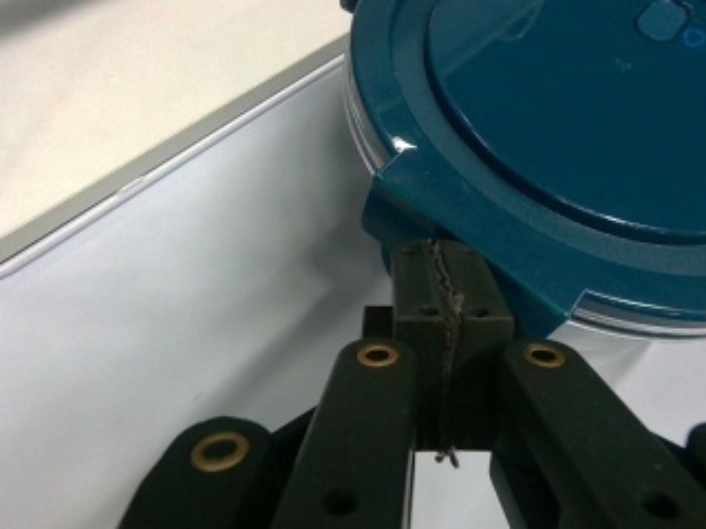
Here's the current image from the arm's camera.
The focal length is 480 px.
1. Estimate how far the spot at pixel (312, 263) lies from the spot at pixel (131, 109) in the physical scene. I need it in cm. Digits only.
8.7
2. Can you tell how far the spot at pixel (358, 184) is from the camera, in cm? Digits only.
18.8
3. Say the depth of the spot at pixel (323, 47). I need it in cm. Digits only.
20.5
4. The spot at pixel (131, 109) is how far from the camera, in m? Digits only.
0.180
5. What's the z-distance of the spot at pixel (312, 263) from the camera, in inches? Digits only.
6.7
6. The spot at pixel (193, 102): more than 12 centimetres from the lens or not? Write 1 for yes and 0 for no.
1
